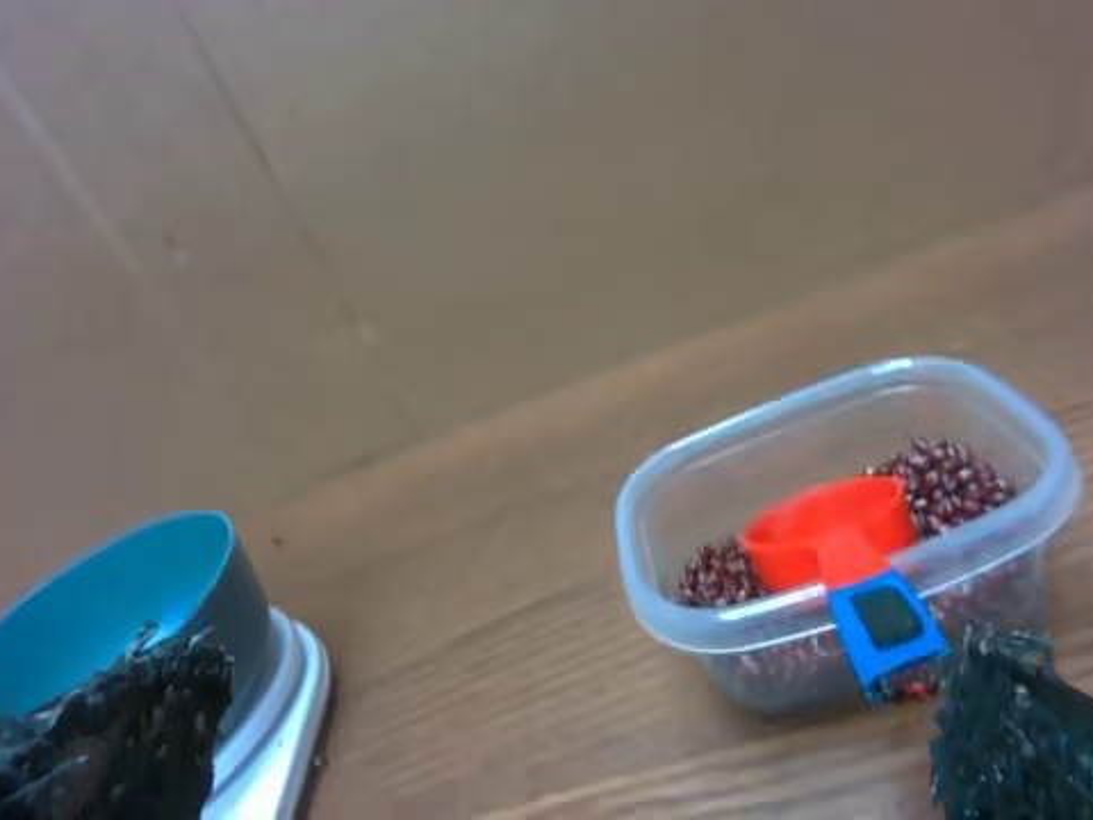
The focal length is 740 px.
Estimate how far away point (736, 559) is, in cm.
33.0
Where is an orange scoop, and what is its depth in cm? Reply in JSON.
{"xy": [823, 538], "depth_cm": 24.9}
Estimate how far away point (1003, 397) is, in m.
0.272
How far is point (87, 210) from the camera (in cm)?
54.0
